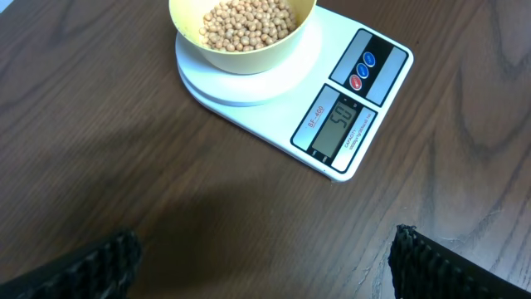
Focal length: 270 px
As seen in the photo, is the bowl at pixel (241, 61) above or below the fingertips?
above
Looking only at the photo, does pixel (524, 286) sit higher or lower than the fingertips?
lower
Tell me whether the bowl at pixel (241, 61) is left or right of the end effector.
left
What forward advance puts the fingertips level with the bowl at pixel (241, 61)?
14.8 cm
